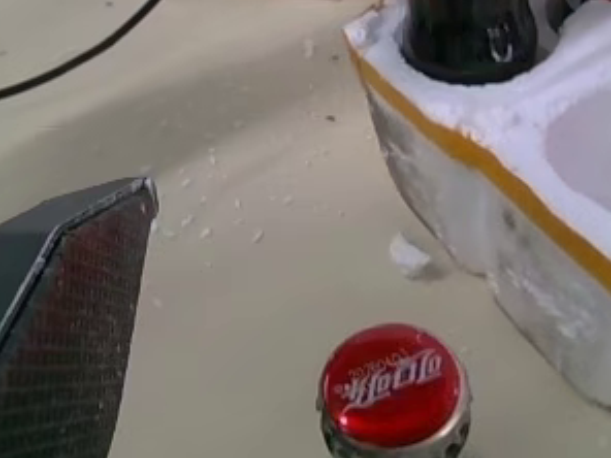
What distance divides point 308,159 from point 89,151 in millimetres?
128

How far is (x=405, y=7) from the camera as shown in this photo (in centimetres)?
34.6

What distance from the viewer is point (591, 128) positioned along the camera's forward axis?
0.303 metres

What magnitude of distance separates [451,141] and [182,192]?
173 mm

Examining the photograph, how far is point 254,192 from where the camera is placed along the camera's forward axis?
42.1cm

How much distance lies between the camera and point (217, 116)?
0.468 meters

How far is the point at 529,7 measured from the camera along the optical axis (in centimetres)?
31.5

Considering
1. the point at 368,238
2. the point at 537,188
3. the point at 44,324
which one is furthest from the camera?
the point at 368,238

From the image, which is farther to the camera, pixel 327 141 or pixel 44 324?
pixel 327 141

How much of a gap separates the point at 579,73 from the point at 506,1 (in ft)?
0.133

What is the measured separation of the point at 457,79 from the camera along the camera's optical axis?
0.316 meters

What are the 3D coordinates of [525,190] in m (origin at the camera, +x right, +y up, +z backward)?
(0.075, 0.013, -0.275)

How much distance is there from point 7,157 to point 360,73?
9.13 inches

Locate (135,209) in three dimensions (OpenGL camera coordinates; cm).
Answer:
(-1.9, 0.2, -9.3)

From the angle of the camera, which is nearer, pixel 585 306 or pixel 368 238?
pixel 585 306

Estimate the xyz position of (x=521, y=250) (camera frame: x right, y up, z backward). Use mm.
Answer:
(79, -7, -298)

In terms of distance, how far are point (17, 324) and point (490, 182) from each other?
24.7cm

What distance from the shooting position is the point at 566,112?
0.302 meters

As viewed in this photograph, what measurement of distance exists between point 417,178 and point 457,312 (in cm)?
6.0

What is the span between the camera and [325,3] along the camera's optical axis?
0.536 m

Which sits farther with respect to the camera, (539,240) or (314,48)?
(314,48)

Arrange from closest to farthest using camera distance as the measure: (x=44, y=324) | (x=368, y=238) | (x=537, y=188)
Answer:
1. (x=44, y=324)
2. (x=537, y=188)
3. (x=368, y=238)

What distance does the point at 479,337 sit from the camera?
34.4cm
